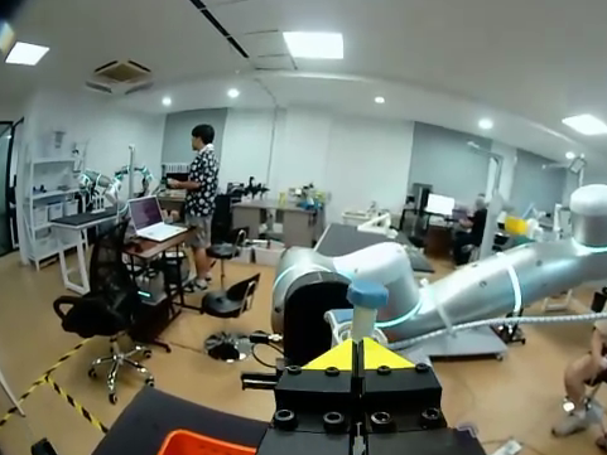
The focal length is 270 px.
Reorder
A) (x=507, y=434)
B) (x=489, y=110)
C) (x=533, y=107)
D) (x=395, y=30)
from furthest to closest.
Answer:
(x=489, y=110)
(x=533, y=107)
(x=395, y=30)
(x=507, y=434)

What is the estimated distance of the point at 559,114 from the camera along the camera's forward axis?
2.049 metres

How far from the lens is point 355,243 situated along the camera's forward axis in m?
1.861

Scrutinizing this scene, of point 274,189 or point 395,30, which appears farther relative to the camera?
point 274,189

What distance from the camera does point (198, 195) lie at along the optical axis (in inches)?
93.43

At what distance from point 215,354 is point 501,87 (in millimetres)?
3900

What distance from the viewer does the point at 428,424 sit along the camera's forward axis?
5.7 cm

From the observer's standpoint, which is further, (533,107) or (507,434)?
(533,107)

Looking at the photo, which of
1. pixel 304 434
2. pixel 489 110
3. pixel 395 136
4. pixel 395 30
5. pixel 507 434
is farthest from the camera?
pixel 395 136

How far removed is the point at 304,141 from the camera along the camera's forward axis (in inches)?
178.87

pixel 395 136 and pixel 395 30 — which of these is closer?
pixel 395 30

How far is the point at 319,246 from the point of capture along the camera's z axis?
66.82 inches

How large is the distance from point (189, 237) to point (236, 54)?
2248mm

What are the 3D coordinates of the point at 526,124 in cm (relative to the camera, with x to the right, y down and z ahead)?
(317.9, -163.8, 271.0)

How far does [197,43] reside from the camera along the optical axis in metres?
2.261

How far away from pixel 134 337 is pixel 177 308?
0.567 meters

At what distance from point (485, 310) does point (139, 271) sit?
8.072 ft

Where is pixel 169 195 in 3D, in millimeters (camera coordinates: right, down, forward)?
(-2598, -618, 4677)

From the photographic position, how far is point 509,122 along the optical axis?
2.955m

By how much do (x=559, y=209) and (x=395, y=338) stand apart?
191.16 inches

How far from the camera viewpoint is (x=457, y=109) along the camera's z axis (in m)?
3.186

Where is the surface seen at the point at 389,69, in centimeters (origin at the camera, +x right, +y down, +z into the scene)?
(93.9, -193.9, 272.3)

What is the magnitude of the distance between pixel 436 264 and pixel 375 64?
10.537 ft
